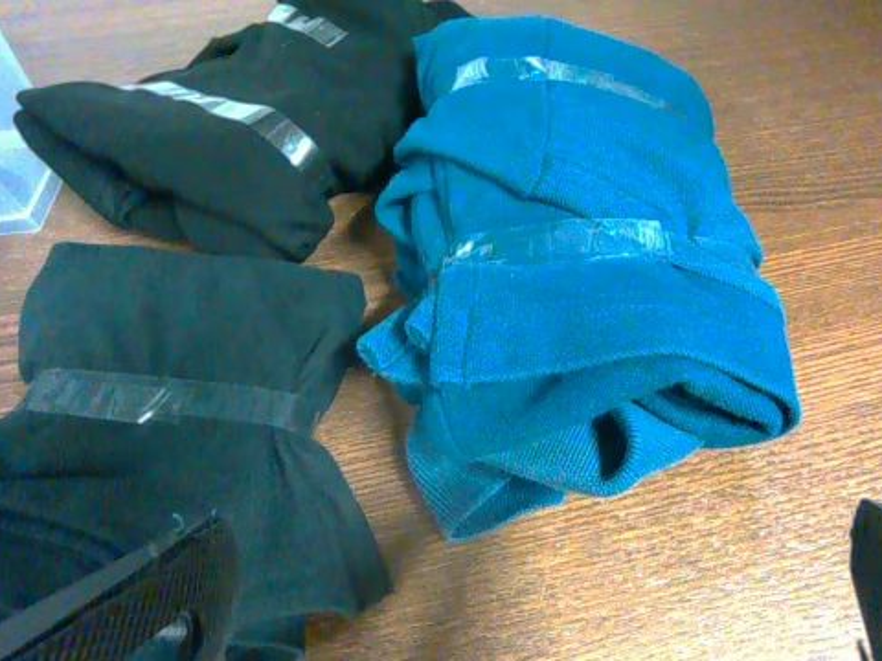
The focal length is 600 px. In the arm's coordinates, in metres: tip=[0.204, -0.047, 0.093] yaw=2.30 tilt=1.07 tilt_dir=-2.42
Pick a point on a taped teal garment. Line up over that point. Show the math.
Taped teal garment: pixel (585, 355)
Spot straight below the gripper: (517, 650)
Error right in the picture ≈ 0.018 m
Error up in the picture ≈ 0.063 m
Picture right, in the arm's axes = (cos(yaw), sin(yaw)) = (cos(2.30), sin(2.30)) = (-0.666, 0.746)
Picture up, in the arm's axes = (-sin(yaw), cos(yaw)) = (-0.746, -0.666)
Move = error right · picture right + error up · picture up = 0.018 · (-0.666, 0.746) + 0.063 · (-0.746, -0.666) = (-0.059, -0.029) m
Target = tip + move = (0.204, -0.047) + (-0.059, -0.029) = (0.145, -0.076) m
Length of the move = √((-0.059)² + (-0.029)²) = 0.066 m
Lined up already (within 0.02 m)? 0.066 ≥ 0.02, so no
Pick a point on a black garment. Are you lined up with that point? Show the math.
Black garment: pixel (204, 156)
Spot straight below the gripper: (517, 650)
Error right in the picture ≈ -0.122 m
Error up in the picture ≈ 0.160 m
Picture right, in the arm's axes = (cos(yaw), sin(yaw)) = (cos(2.30), sin(2.30)) = (-0.666, 0.746)
Picture up, in the arm's axes = (-sin(yaw), cos(yaw)) = (-0.746, -0.666)
Move = error right · picture right + error up · picture up = -0.122 · (-0.666, 0.746) + 0.160 · (-0.746, -0.666) = (-0.038, -0.198) m
Target = tip + move = (0.204, -0.047) + (-0.038, -0.198) = (0.166, -0.245) m
Length of the move = √((-0.038)² + (-0.198)²) = 0.202 m
Lined up (within 0.02 m)? 0.202 ≥ 0.02, so no
